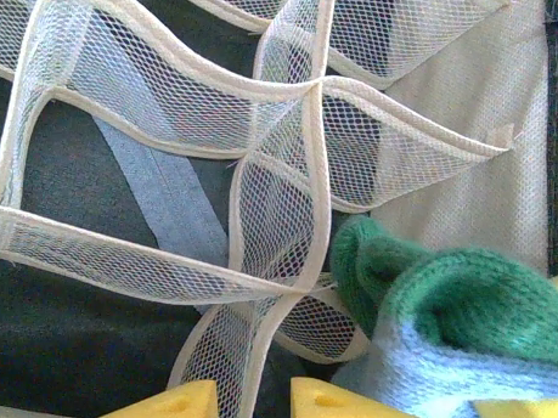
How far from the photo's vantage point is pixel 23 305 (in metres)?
0.162

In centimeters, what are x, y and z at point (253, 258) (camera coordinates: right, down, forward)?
(-1.0, 1.8, 17.6)

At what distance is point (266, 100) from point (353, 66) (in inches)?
3.71

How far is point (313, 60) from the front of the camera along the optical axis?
0.488 feet

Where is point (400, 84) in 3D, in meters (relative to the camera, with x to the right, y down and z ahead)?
(0.055, -0.056, 0.222)

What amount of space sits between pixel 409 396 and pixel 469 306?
2.0 cm

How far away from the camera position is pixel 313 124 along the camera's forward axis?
138 millimetres

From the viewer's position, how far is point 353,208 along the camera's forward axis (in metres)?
0.214

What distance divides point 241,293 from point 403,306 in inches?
2.44

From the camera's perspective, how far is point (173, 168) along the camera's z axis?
19.2 cm

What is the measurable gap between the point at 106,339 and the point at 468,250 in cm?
14.1

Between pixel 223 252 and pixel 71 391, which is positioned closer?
pixel 71 391

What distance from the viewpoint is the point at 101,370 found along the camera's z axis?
0.169m

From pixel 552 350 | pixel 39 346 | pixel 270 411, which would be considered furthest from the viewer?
pixel 270 411

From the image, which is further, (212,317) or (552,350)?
(212,317)

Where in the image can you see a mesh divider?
(249, 301)

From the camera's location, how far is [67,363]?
16.4 cm

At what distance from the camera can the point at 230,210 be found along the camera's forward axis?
0.192 meters
